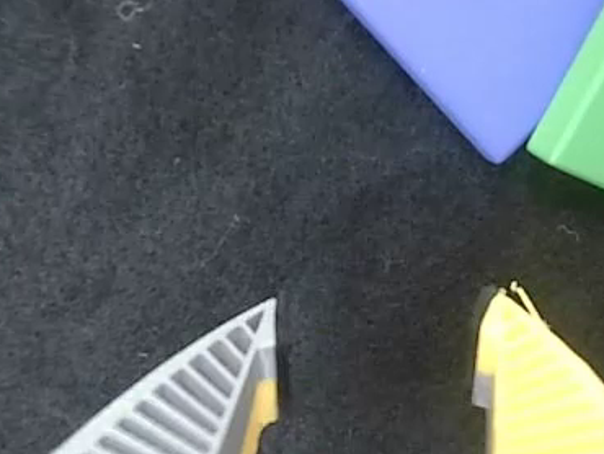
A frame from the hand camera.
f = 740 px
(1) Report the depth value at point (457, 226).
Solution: Maybe 13.9 centimeters.
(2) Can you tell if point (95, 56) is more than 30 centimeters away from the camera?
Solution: No
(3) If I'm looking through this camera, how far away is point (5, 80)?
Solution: The depth is 13.5 centimeters.
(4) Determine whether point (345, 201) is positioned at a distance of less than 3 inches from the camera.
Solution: No
